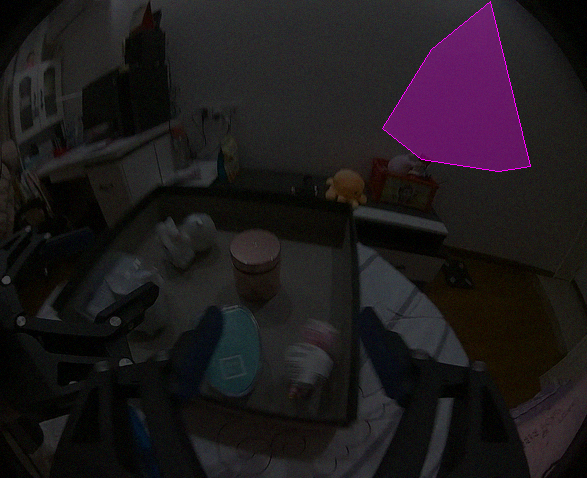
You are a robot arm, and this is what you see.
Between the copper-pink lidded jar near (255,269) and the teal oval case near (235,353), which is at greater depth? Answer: The copper-pink lidded jar, by depth.
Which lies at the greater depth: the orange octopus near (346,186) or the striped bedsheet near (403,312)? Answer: The orange octopus is farther.
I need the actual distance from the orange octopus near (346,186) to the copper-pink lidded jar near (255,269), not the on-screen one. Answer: I'd say 829 millimetres.
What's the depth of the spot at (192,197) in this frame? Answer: I'd say 284 millimetres.
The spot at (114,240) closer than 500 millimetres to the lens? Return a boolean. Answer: true
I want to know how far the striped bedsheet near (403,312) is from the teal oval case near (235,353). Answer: It's about 170 millimetres.
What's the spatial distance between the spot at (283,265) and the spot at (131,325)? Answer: That's roughly 176 millimetres.
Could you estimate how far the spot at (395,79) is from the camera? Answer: The camera is 761 millimetres from the spot at (395,79).
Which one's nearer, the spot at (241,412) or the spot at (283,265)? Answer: The spot at (241,412) is the nearer one.
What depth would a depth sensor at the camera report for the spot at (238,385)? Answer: Maybe 124 millimetres.
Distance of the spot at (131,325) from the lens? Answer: Approximately 97 millimetres.
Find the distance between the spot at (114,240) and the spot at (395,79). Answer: Just about 1225 millimetres.
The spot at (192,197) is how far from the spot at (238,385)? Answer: About 247 millimetres apart.
